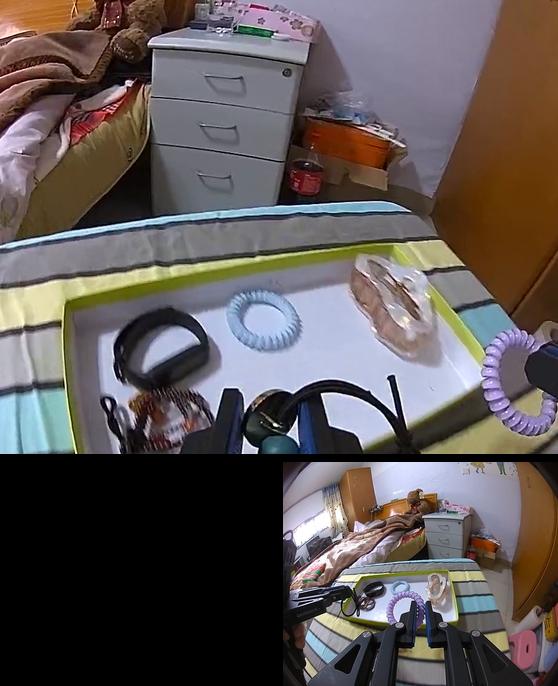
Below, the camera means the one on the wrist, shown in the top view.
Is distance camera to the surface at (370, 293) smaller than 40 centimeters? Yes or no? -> Yes
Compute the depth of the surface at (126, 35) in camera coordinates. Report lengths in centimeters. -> Approximately 89.5 centimeters
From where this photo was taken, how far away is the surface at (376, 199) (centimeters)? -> Approximately 130.2 centimeters
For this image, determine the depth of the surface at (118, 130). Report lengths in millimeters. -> Approximately 888 millimeters
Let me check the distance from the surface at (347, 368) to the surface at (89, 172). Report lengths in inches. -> Approximately 29.9 inches
